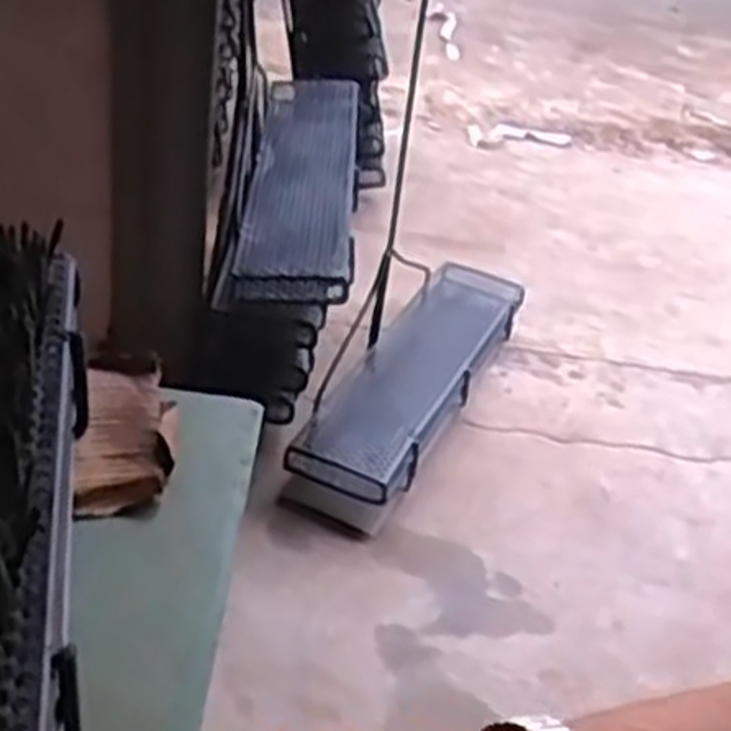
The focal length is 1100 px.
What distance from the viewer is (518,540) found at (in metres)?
1.528

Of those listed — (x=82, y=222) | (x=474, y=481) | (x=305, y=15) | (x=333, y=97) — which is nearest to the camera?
(x=82, y=222)

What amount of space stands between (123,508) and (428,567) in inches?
34.57

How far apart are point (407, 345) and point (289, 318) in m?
0.531

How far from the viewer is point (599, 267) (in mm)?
2293

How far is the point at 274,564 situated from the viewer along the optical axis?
1.412 m

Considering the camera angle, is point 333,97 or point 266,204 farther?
point 333,97

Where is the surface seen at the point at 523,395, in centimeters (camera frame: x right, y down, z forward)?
(25.3, 4.8, 178.0)

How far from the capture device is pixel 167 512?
626 mm

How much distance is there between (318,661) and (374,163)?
4.367ft

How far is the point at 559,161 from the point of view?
9.300 feet

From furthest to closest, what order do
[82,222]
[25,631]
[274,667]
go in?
[82,222] > [274,667] > [25,631]

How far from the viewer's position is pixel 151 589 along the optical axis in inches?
22.69

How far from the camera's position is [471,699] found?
1318mm

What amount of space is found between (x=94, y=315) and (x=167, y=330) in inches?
4.09

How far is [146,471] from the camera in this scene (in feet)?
2.089

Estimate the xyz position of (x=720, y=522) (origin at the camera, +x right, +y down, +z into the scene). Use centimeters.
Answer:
(51.0, 22.5, 161.4)

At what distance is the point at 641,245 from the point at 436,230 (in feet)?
1.447

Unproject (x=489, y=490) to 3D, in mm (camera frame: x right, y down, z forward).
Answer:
(176, 179, 1586)

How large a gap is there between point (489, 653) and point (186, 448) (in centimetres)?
83.1

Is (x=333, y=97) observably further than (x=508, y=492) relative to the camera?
Yes

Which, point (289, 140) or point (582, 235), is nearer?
point (289, 140)

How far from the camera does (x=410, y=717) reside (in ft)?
4.225
